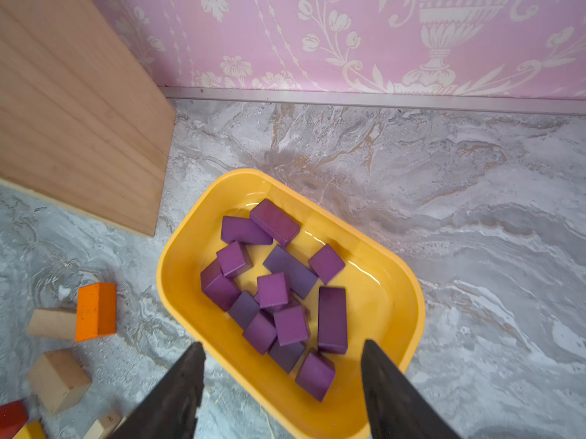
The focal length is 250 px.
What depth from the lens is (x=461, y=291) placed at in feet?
0.915

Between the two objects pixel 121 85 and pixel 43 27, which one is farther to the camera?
pixel 121 85

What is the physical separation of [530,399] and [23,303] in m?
0.610

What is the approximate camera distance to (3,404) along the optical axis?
11.50 inches

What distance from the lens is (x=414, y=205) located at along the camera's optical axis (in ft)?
1.022

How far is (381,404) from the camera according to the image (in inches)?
3.23

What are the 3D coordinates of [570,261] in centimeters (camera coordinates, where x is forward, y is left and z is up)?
(27.7, -29.0, -4.1)

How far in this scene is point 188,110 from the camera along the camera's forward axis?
1.300 ft

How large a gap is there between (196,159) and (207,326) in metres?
0.228

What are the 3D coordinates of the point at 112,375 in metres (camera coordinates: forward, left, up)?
(0.289, 0.219, -0.177)

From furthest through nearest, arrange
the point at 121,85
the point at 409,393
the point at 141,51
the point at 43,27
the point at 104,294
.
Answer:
the point at 141,51, the point at 104,294, the point at 121,85, the point at 43,27, the point at 409,393

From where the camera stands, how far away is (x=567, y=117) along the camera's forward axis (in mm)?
324

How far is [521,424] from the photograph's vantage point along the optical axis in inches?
9.54

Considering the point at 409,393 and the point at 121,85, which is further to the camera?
the point at 121,85

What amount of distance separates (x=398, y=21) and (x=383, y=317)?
0.312 metres

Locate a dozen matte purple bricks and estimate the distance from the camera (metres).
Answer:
[288,297], 0.258 metres

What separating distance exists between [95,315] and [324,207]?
30.5cm

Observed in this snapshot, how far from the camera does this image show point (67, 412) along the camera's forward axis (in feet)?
0.926
